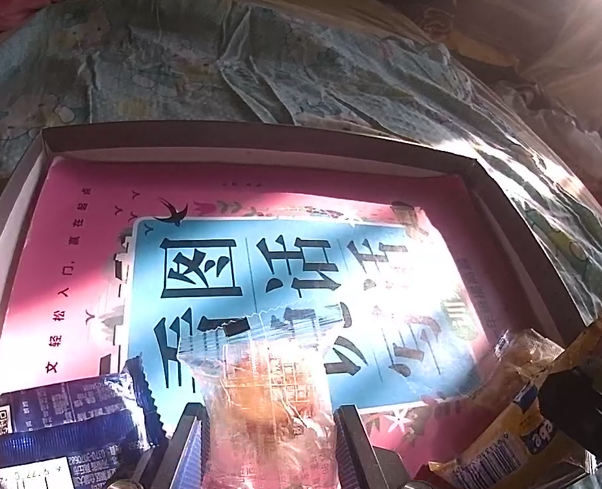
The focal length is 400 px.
What depth would a depth sensor at the camera report for point (324, 335)? Round it. 0.18 meters
Can you tell me whether point (474, 487) or point (402, 106) is closer to the camera? Point (474, 487)
Compute the norm of the vector from point (575, 64) to point (281, 63). Round it. 1.54 meters
Camera distance of point (575, 64)? Round it. 1.27 meters
What is the direct line distance between point (484, 149) and point (474, 487)? Round it. 0.37 meters
camera to point (187, 10) distance pls
Round it. 0.44 meters
